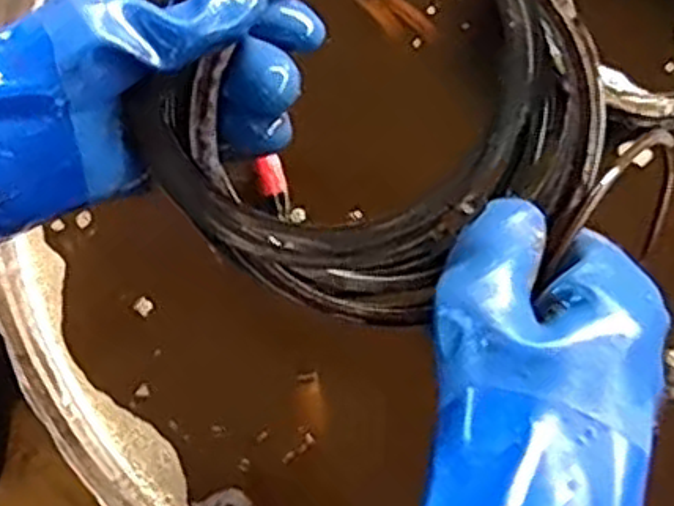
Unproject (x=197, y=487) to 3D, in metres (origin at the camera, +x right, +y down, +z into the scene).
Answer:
(-0.076, 0.127, 0.485)

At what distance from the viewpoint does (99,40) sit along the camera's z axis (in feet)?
1.065

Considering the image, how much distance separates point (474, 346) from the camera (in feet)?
1.117

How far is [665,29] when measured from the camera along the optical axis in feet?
1.819

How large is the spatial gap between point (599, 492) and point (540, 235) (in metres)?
0.109

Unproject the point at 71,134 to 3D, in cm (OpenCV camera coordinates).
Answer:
(-10.2, -4.5, 33.8)

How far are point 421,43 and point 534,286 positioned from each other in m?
0.231

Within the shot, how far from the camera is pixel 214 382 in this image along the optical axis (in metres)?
0.499

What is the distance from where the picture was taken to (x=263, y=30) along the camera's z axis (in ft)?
1.175

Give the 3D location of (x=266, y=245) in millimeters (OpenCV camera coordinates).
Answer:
(-29, -3, 362)

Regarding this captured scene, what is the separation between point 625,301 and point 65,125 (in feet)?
0.715

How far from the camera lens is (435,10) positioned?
0.551m

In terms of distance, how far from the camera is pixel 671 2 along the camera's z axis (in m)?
0.558

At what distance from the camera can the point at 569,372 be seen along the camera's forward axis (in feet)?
1.068

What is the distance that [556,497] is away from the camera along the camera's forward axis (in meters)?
0.307
